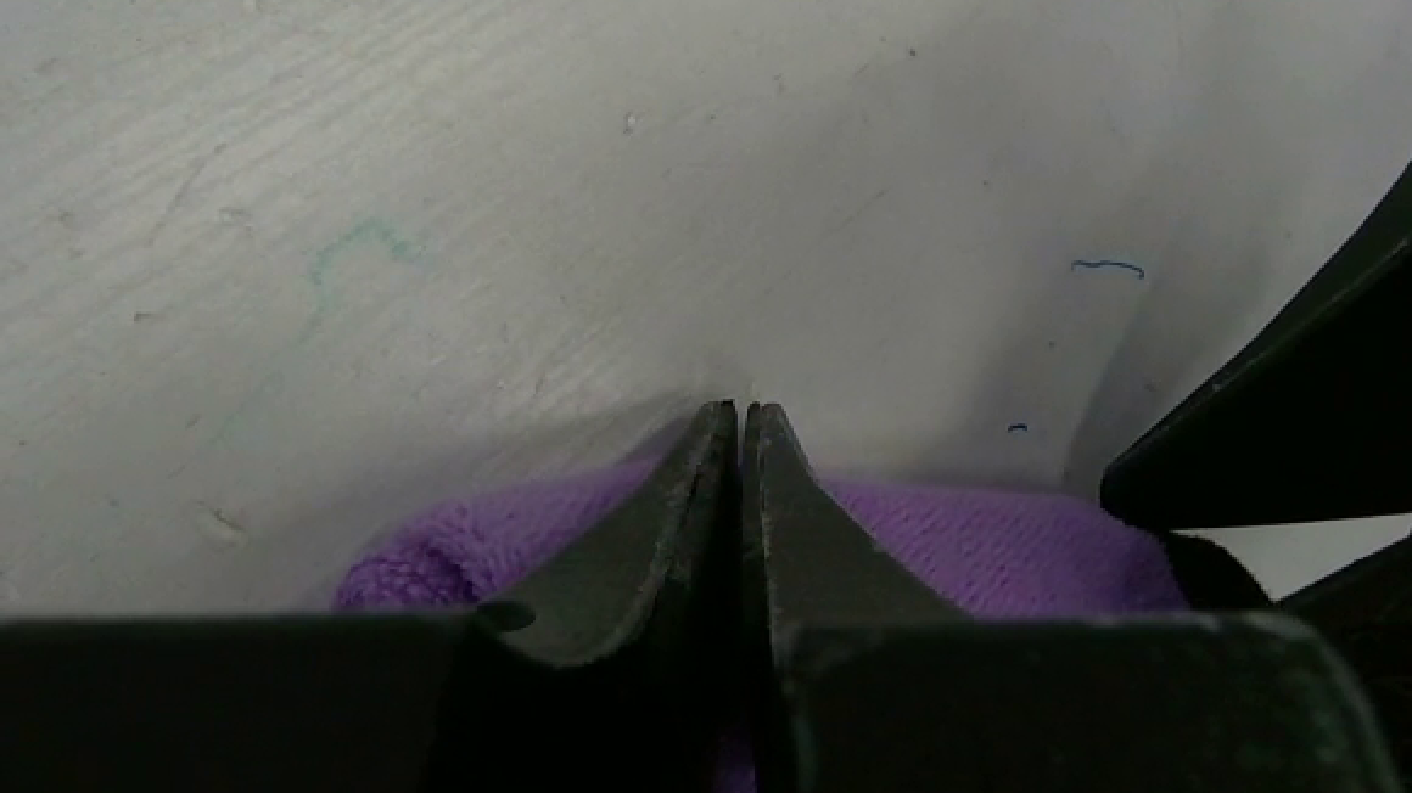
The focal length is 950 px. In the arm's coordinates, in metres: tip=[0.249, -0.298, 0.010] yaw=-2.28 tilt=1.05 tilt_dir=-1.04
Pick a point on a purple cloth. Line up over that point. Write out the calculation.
Purple cloth: at (975, 536)
Going straight down, the gripper lands at: (723, 418)
Offset right in the picture ≈ 0.044 m
Offset up in the picture ≈ -0.021 m
Picture right, in the arm's axes = (cos(yaw), sin(yaw)) = (cos(-2.28), sin(-2.28)) = (-0.651, -0.759)
Picture up, in the arm's axes = (-sin(yaw), cos(yaw)) = (0.759, -0.651)
Move = offset right × picture right + offset up × picture up = 0.044 × (-0.651, -0.759) + (-0.021) × (0.759, -0.651) = (-0.045, -0.020) m
Target = tip + move = (0.249, -0.298) + (-0.045, -0.020) = (0.204, -0.318) m
Length of the move = √((-0.045)² + (-0.020)²) = 0.049 m
Lined up to begin with (within 0.02 m)? 0.049 ≥ 0.02, so no
